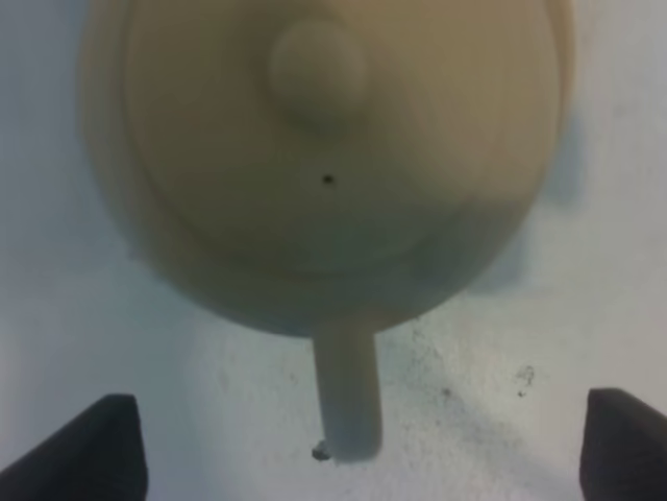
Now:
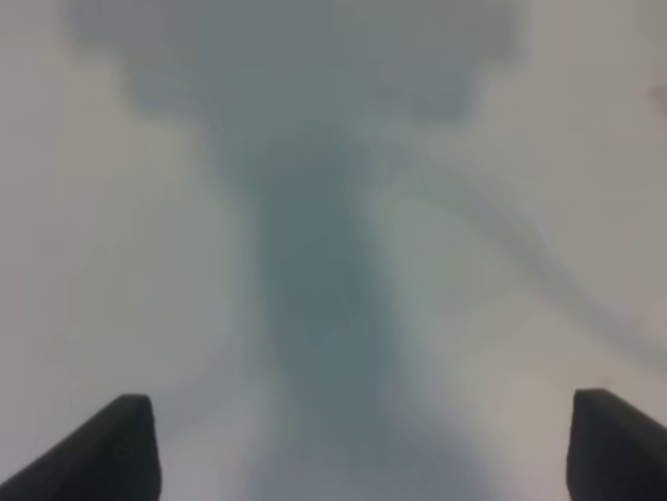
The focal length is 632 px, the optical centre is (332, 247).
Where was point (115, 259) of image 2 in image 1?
out of view
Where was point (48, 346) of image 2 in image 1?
out of view
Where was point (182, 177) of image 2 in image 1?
out of view
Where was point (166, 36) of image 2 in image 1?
out of view
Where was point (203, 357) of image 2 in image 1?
out of view
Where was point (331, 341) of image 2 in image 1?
out of view
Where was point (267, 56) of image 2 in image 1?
out of view
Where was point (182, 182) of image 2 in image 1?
out of view
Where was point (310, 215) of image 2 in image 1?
out of view
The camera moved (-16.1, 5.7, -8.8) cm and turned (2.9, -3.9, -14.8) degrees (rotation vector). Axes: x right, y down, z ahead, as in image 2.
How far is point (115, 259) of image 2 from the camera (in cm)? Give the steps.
Match in image 1: out of view, so can't triangulate
Estimated depth ≈ 30.1 cm
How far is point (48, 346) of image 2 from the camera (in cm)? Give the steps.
Match in image 1: out of view, so can't triangulate
Estimated depth ≈ 31.0 cm
